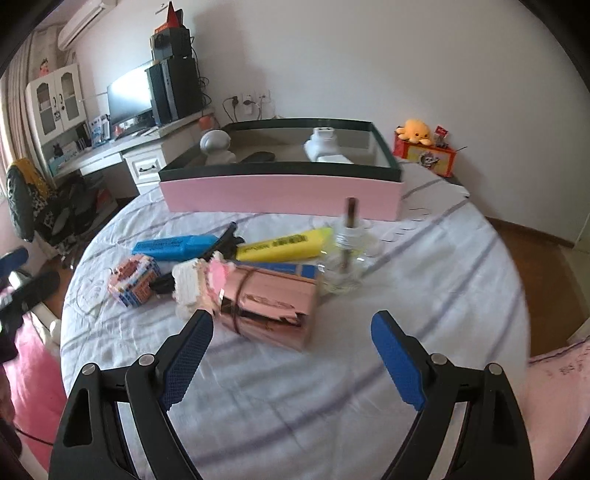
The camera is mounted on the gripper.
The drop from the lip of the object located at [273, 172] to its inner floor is 4.8cm.
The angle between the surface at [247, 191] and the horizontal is 89 deg.
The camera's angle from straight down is 50 deg.
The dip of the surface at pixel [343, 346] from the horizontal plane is 0 deg.
